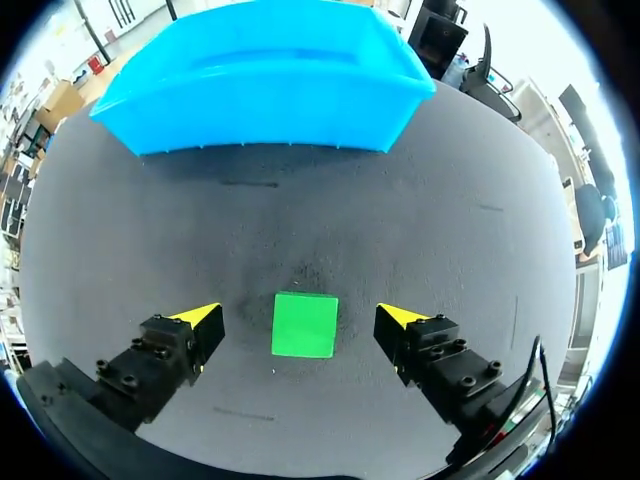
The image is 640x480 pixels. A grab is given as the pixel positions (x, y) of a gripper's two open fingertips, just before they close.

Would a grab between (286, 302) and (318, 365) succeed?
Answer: No

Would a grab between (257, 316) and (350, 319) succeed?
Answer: Yes

